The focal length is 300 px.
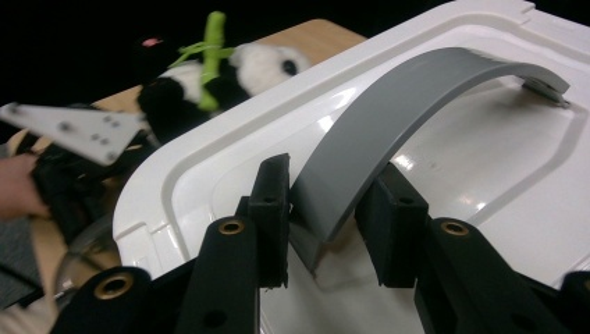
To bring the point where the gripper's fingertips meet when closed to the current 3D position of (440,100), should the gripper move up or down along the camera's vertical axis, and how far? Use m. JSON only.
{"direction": "up", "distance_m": 0.025}

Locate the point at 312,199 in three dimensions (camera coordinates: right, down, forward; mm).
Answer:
(5, 9, 88)

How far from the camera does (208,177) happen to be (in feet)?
0.401

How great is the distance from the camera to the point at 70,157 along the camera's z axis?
238mm

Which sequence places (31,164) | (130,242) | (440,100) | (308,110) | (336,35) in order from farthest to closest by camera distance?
(336,35) → (31,164) → (308,110) → (130,242) → (440,100)

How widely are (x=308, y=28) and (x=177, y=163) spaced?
1.941ft

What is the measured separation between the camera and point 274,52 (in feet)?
1.172

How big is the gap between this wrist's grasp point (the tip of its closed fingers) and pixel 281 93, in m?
0.062

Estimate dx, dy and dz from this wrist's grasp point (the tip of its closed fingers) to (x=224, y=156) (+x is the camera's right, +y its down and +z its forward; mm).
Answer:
(-39, -13, 19)

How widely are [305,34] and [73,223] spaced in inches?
20.89

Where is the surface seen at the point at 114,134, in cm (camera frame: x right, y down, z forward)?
(-14.7, -2.8, 24.7)

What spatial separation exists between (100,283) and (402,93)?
8.2 centimetres

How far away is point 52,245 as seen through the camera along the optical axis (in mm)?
303

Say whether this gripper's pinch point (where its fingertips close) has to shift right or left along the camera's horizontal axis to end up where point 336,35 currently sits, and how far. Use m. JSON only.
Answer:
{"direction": "right", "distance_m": 0.076}

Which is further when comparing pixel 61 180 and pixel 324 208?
pixel 61 180

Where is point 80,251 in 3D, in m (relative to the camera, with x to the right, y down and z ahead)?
(-0.169, 0.066, 0.236)

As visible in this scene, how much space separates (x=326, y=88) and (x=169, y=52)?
28.2cm

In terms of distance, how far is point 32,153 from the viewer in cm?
26.8

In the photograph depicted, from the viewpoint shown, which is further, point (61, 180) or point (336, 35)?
point (336, 35)

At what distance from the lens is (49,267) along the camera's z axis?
0.938 ft

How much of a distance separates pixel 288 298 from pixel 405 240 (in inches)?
1.59

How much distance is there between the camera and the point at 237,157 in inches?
5.12

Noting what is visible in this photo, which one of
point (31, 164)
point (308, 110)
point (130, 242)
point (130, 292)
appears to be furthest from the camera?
point (31, 164)

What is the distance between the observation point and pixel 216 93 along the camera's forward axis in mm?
303

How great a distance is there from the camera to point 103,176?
26.4 cm

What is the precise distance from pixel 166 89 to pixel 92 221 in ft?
0.426

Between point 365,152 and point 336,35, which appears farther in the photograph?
point 336,35
